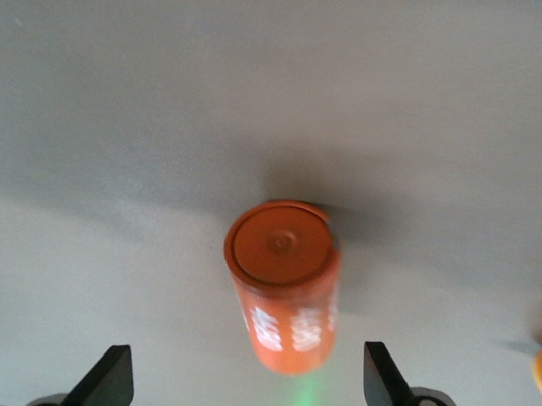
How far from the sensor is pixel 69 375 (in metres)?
0.425

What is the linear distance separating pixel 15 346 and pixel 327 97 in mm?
407

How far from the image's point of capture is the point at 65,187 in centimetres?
18.2

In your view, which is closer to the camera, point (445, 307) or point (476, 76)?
point (476, 76)

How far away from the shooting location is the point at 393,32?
0.351 ft

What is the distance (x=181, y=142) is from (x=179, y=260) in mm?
84

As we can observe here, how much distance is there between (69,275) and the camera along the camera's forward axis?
0.247 meters

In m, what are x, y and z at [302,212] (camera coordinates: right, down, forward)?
(0.013, 0.004, 0.159)

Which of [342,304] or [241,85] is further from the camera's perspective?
[342,304]

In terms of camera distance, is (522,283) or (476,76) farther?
(522,283)

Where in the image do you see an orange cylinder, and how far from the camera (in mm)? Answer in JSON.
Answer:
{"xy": [284, 285], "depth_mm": 141}

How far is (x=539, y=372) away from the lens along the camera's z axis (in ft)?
0.686

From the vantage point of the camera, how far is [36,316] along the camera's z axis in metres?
0.310

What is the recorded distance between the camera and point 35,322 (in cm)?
32.0

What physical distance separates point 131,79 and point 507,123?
123 mm

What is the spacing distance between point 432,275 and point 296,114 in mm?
108

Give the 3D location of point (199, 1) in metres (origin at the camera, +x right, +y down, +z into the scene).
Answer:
(-0.020, -0.057, 0.110)

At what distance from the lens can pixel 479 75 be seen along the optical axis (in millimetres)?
112
